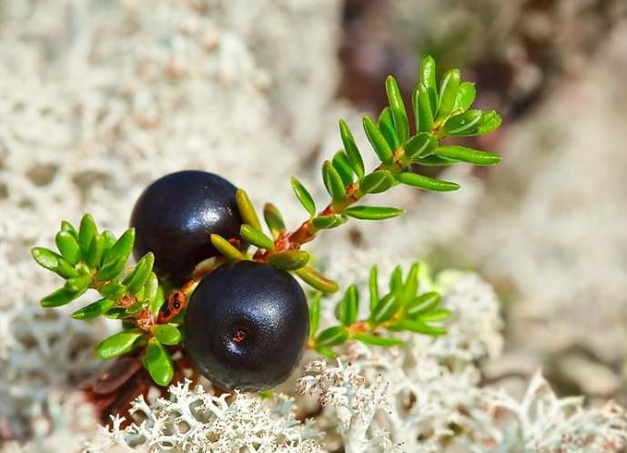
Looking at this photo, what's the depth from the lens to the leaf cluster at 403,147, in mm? approx. 73 millimeters
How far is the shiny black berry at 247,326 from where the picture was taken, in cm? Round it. approx. 7 centimeters
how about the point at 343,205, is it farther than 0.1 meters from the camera no
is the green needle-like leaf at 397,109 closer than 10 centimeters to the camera yes
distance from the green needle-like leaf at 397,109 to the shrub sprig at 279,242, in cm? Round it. approx. 1 centimeter
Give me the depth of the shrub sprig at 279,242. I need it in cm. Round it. approx. 8 centimeters
